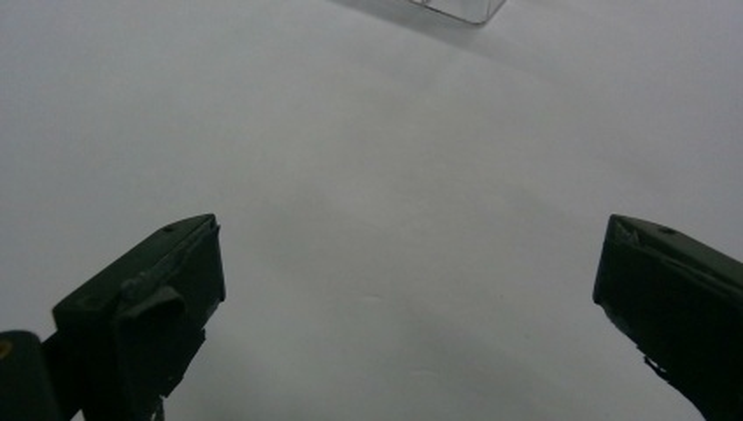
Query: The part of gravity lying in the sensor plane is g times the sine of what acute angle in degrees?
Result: 27
